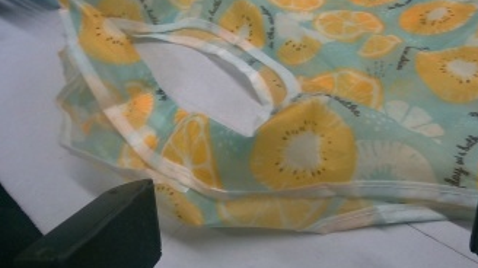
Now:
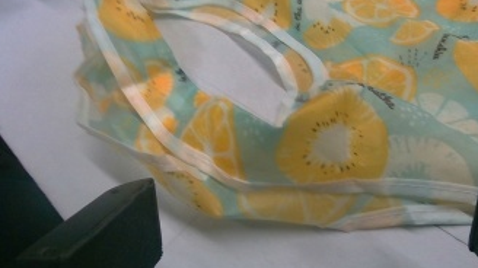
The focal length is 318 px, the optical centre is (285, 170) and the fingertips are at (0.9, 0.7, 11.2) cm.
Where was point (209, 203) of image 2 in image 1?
[189, 213]
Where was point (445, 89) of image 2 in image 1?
[409, 97]
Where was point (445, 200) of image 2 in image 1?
[412, 198]
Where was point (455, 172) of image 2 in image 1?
[419, 172]
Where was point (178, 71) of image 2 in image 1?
[158, 91]
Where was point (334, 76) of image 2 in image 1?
[306, 89]
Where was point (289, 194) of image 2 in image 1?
[265, 201]
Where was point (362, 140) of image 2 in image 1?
[330, 146]
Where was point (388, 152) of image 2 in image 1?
[356, 156]
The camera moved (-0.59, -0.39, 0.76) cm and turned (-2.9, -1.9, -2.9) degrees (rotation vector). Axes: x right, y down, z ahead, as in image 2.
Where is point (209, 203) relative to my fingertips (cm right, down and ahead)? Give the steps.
Same point in image 1: (189, 213)
Lens distortion: small
Corrected for the turn = (189, 213) rotated by (2.9, 1.9, 2.9) degrees = (199, 192)
Parallax in y = 192 − 203 = -11 px
Pixels from centre = 192 − 170 = 22 px
Depth = (focal length × move down − pixels from centre × move ahead) / parallax = (318 × (-0.39) − 22 × 0.76) / (-11) = (-124.02 − 16.72) / (-11) = -140.74 / (-11) = 12.8 cm
Right of the camera = (x − centre x) × depth / focal length = (209 − 285) × 12.8 / 318 = -3.1 cm
Down from the camera = (y − centre y) × depth / focal length = (203 − 170) × 12.8 / 318 = 1.3 cm
Offset = (right, down, depth) − fingertips = (-3.1, 1.3, 12.8) − (0.9, 0.7, 11.2) = (-4.0, 0.6, 1.6) cm
Is that point where the fingertips would close? maybe
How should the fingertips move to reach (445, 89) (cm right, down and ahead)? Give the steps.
Same point in image 1: (409, 97)
Lens distortion: small
Corrected for the turn = (409, 97) rotated by (2.9, 1.9, 2.9) degrees = (427, 86)
Parallax in x = 427 − 445 = -18 px
Pixels from centre = 427 − 285 = 142 px
Depth = (focal length × move right − pixels from centre × move ahead) / parallax = (318 × (-0.59) − 142 × 0.76) / (-18) = (-187.62 − 107.92) / (-18) = -295.54 / (-18) = 16.4 cm
Right of the camera = (x − centre x) × depth / focal length = (445 − 285) × 16.4 / 318 = 8.3 cm
Down from the camera = (y − centre y) × depth / focal length = (89 − 170) × 16.4 / 318 = -4.2 cm
Offset = (right, down, depth) − fingertips = (8.3, -4.2, 16.4) − (0.9, 0.7, 11.2) = (7.4, -4.9, 5.2) cm
Is that point where the fingertips would close? no
